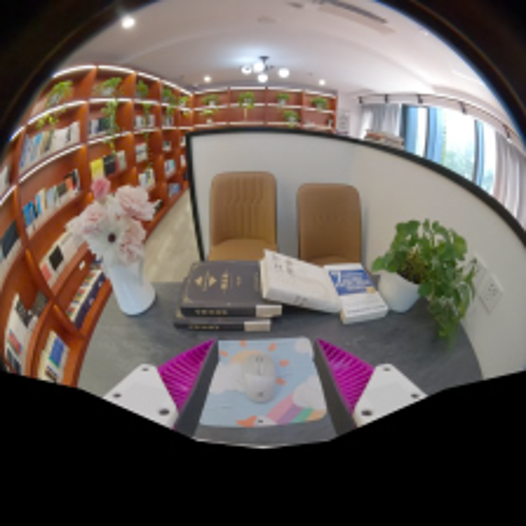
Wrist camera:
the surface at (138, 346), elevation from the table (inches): 0
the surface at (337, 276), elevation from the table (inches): 1
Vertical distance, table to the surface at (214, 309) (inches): 2
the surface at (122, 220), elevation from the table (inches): 11
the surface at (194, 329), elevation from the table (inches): 0
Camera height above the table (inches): 17
